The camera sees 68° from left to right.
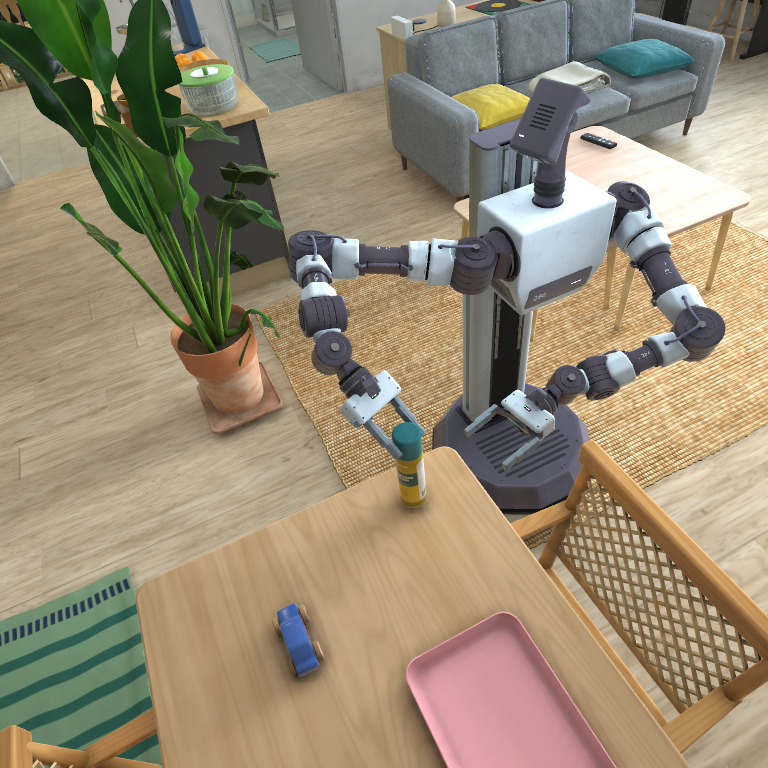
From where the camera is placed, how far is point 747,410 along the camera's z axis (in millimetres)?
2197

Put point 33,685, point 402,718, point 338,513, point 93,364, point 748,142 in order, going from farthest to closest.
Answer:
1. point 748,142
2. point 93,364
3. point 33,685
4. point 338,513
5. point 402,718

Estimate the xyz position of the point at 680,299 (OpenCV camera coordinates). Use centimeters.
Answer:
(63.7, -18.2, 122.4)

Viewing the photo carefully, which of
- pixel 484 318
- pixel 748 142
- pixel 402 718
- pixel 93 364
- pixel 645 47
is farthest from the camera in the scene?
pixel 748 142

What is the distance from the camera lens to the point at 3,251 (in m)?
3.67

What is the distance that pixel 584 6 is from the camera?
352.9 centimetres

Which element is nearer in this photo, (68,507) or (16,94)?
(68,507)

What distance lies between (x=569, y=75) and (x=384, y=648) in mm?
3519

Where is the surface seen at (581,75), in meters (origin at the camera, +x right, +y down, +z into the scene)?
(1.171, -1.829, 3.376)

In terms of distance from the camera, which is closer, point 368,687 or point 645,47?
point 368,687

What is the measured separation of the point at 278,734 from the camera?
93.1 centimetres

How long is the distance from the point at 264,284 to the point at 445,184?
1201mm

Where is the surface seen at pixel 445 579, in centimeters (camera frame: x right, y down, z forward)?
(11.7, 37.3, 108.6)

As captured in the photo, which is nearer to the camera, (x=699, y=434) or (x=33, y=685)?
(x=33, y=685)

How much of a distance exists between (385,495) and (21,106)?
6.50 m

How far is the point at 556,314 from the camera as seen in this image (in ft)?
8.85

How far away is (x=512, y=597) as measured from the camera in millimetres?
1049

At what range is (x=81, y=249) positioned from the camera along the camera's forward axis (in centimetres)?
358.7

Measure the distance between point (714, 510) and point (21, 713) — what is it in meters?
2.28

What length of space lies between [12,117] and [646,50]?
220.04 inches

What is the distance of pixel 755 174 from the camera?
134.05 inches

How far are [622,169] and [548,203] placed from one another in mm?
1687

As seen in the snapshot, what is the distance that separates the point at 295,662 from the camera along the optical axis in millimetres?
967
